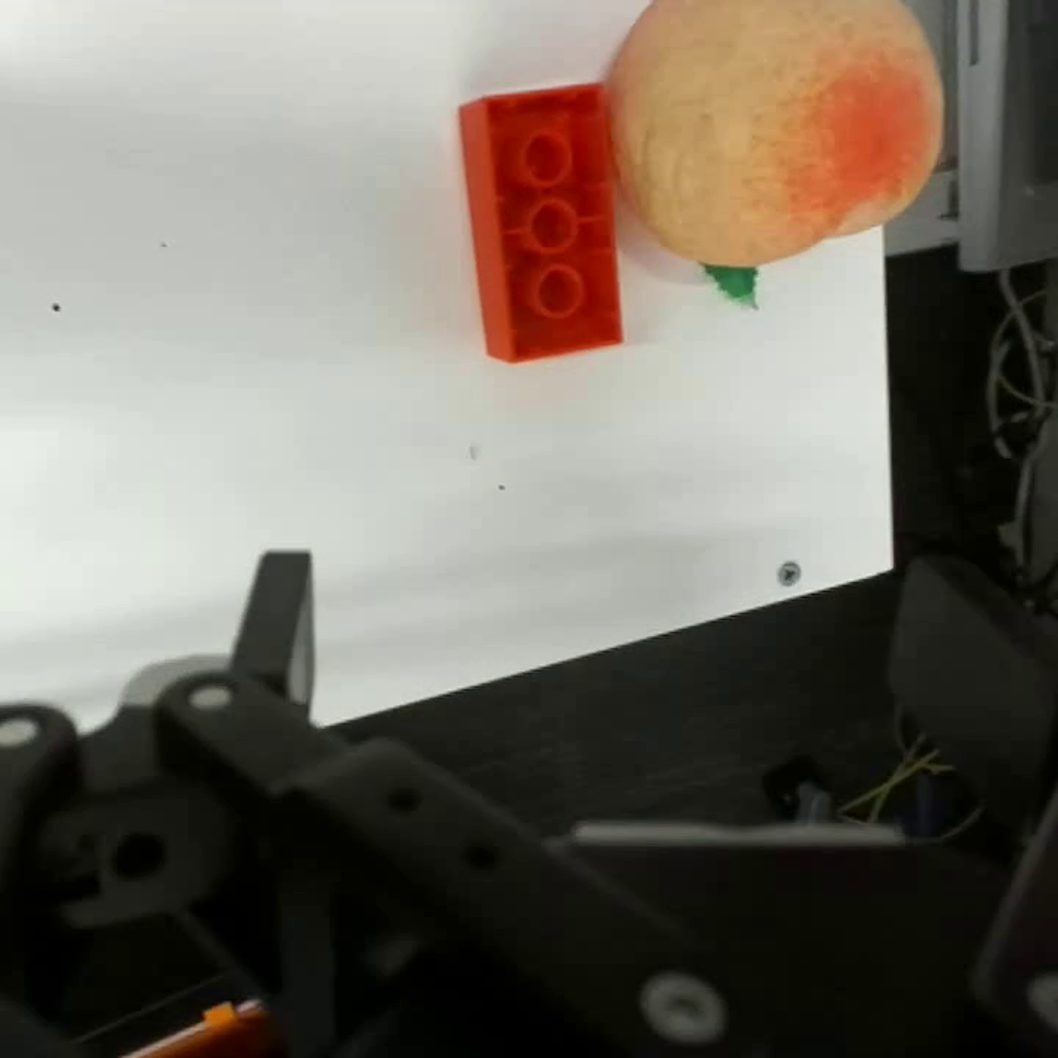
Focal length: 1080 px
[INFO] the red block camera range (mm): 277
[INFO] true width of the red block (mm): 36
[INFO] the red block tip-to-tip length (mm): 65
